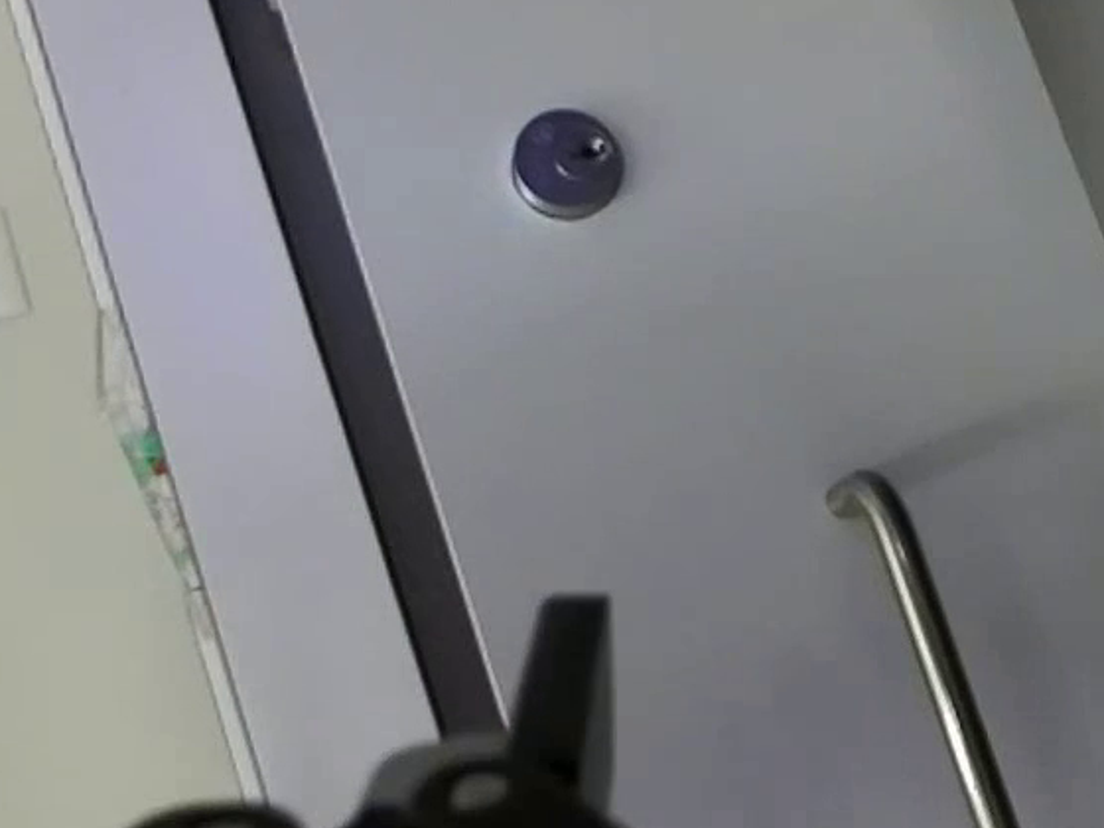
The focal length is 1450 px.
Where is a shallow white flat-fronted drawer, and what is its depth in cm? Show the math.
Location: (712, 344)
Endpoints: (436, 502), (1103, 241)
Size in pixels = sqrt((1103 - 436)**2 + (502 - 241)**2) = 716 px
True size ~ 16.0 cm
Distance = focal length * true size / size in pixels = 1450 * 16.0 / 716 = 32.4 cm
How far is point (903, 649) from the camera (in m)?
0.30
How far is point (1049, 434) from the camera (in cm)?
31.5
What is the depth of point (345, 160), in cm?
30.1
